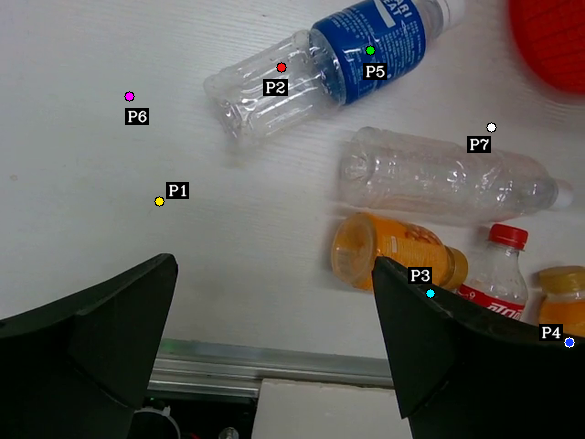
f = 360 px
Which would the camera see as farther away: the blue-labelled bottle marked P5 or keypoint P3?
The blue-labelled bottle marked P5.
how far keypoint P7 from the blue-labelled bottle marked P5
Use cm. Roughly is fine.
16 cm.
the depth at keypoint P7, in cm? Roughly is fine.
33 cm.
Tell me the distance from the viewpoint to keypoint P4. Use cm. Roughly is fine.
6 cm.
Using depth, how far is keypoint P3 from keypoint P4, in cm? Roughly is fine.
4 cm.
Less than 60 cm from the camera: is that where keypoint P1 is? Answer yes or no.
Yes.
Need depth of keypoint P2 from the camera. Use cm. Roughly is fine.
30 cm.
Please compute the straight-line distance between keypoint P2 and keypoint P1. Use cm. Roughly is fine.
15 cm.
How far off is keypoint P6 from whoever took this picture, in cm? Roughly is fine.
29 cm.
